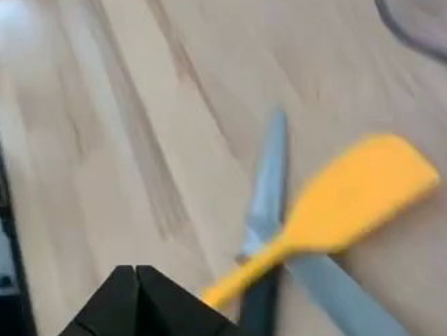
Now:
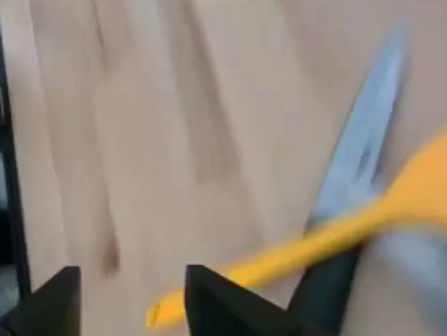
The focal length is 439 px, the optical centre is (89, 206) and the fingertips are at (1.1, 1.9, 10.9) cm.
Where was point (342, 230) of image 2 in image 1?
[262, 257]
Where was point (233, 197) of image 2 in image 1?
[187, 247]
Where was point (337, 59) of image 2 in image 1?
[243, 132]
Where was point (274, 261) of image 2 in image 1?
[220, 289]
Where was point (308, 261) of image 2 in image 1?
[243, 286]
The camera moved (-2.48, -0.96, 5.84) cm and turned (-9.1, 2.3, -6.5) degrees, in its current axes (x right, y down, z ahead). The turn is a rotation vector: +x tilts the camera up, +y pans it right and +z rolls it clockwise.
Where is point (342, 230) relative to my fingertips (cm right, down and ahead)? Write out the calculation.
In image 1: (262, 257)
Lens distortion: small
Corrected for the turn = (262, 257) rotated by (9.1, -2.3, 6.5) degrees = (238, 205)
Parallax in x = 238 - 342 = -104 px
Pixels from centre = 238 - 89 = 149 px
Depth = (focal length · move right - pixels from centre · move ahead) / parallax = (439 · (-2.48) - 149 · 5.84) / (-104) = (-1088.72 - 870.16) / (-104) = -1958.88 / (-104) = 18.8 cm
Right of the camera ≈ 11.0 cm
Down from the camera ≈ 1.0 cm
From the fingertips = (right, down, depth) - fingertips = (11.0, 1.0, 18.8) - (1.1, 1.9, 10.9) = (9.9, -0.9, 7.9) cm
Between the fingers? no
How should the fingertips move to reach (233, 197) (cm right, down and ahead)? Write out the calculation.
In image 1: (187, 247)
Lens distortion: small
Corrected for the turn = (187, 247) rotated by (9.1, -2.3, 6.5) degrees = (167, 187)
Parallax in x = 167 - 233 = -66 px
Pixels from centre = 167 - 89 = 78 px
Depth = (focal length · move right - pixels from centre · move ahead) / parallax = (439 · (-2.48) - 78 · 5.84) / (-66) = (-1088.72 - 455.52) / (-66) = -1544.24 / (-66) = 23.4 cm
Right of the camera = (x - centre x) · depth / focal length = (233 - 89) · 23.4 / 439 = 7.7 cm
Down from the camera = (y - centre y) · depth / focal length = (197 - 206) · 23.4 / 439 = -0.5 cm
From the fingertips = (right, down, depth) - fingertips = (7.7, -0.5, 23.4) - (1.1, 1.9, 10.9) = (6.6, -2.4, 12.5) cm
Between the fingers? no
